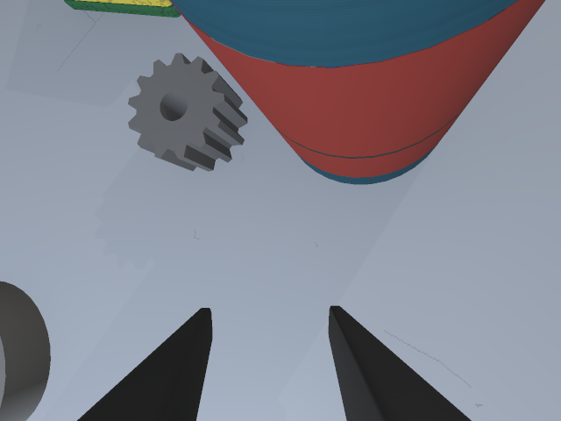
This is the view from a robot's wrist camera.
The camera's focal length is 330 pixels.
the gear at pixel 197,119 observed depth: 11.2 centimetres.
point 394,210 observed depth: 11.6 centimetres.
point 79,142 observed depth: 15.3 centimetres.
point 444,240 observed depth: 11.1 centimetres.
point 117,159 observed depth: 14.7 centimetres.
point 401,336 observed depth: 11.2 centimetres.
